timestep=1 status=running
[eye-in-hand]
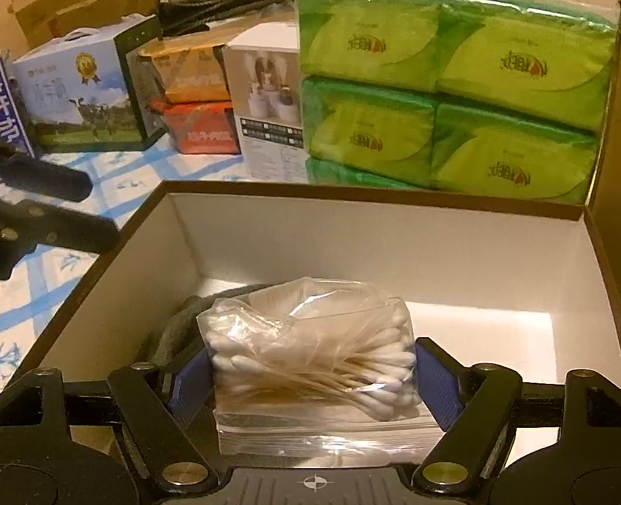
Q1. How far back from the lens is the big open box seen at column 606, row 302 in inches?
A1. 8.9

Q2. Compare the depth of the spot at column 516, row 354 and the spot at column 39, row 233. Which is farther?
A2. spot at column 516, row 354

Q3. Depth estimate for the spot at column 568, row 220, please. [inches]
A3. 11.1

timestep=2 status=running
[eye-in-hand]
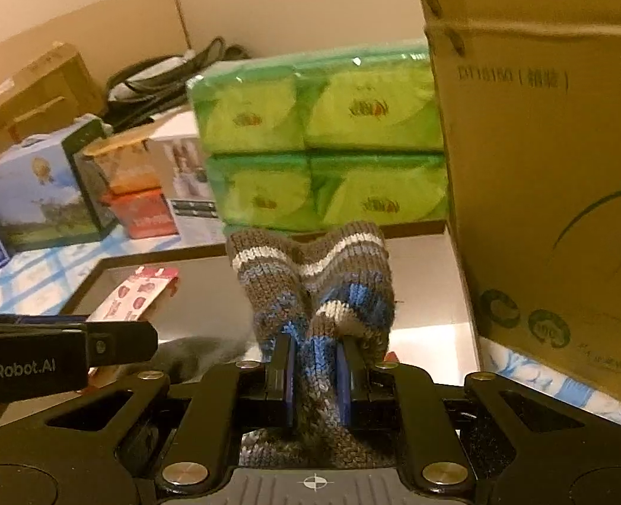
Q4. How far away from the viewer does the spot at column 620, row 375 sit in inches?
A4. 10.4

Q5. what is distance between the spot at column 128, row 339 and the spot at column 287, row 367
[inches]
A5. 3.6

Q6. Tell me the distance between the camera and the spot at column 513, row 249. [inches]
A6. 12.0

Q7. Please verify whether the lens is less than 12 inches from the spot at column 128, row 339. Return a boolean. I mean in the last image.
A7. True

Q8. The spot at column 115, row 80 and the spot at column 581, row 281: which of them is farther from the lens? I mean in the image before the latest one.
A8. spot at column 115, row 80

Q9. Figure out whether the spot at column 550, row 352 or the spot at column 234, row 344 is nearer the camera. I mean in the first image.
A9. spot at column 234, row 344

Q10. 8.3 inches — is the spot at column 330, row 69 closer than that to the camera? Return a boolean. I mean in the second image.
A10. False

